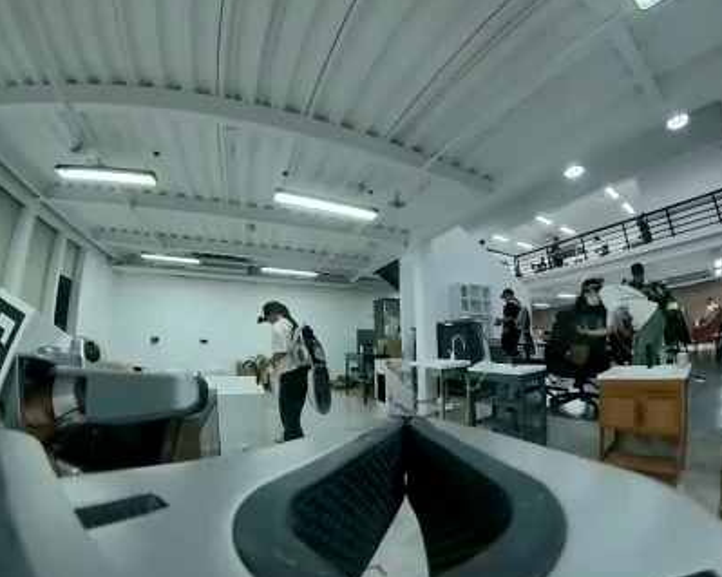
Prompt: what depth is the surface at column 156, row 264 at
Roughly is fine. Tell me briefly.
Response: Around 511 cm.

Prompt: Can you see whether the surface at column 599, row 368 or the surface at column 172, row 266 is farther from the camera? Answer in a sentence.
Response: It's the surface at column 172, row 266.

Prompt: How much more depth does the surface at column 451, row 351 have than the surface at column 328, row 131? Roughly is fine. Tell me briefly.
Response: About 140 cm.

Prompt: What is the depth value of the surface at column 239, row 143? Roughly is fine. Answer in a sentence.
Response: Its depth is about 241 cm.

